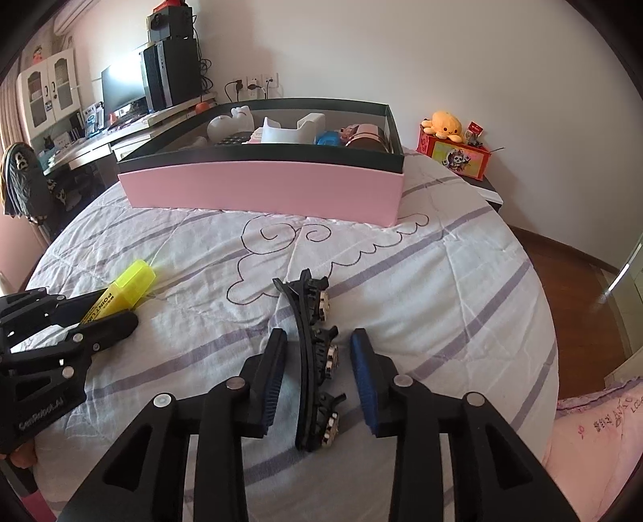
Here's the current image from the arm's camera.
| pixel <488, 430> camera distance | 5.0 cm |
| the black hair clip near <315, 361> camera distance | 10.4 cm |
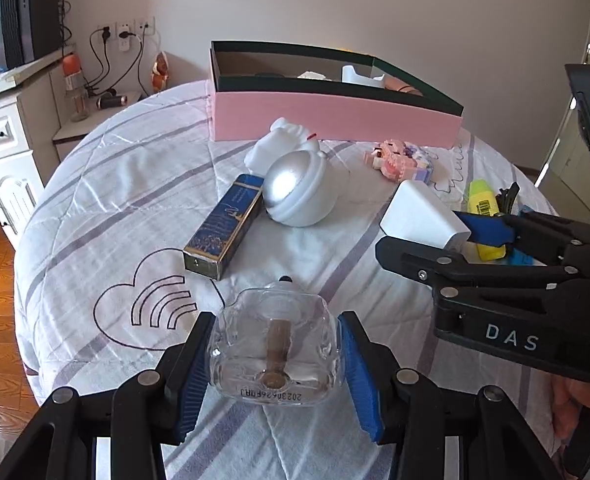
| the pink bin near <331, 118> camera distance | 26.9 cm |
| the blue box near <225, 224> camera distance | 15.8 cm |
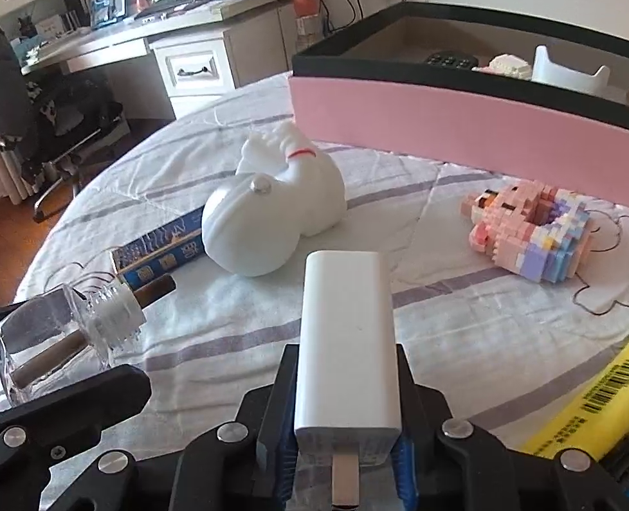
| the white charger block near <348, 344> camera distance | 8.7 cm |
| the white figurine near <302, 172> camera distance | 16.7 cm |
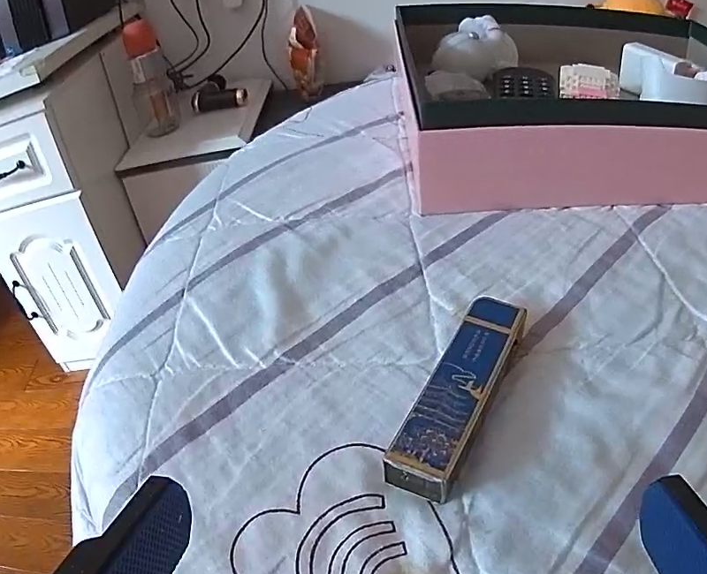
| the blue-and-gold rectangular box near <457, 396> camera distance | 16.6 cm |
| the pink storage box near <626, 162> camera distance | 24.7 cm |
